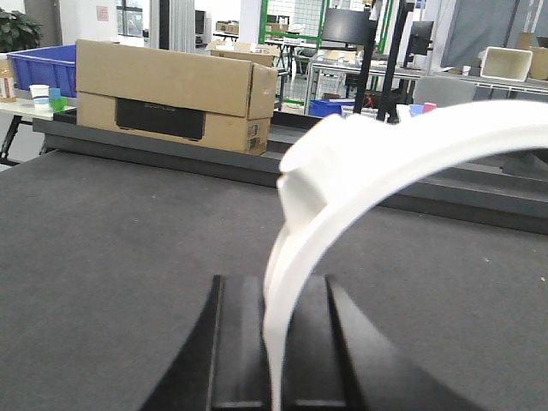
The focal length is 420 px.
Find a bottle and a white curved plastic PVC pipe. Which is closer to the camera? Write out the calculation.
Bottle: pixel (6, 73), depth ≈ 163.5 cm
White curved plastic PVC pipe: pixel (356, 160), depth ≈ 8.7 cm
Comparison: 8.7 < 163.5
Answer: white curved plastic PVC pipe
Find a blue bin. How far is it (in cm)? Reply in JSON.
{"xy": [50, 66], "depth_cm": 168.9}
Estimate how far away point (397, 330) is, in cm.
60.2
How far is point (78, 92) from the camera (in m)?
1.092
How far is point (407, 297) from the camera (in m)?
0.676
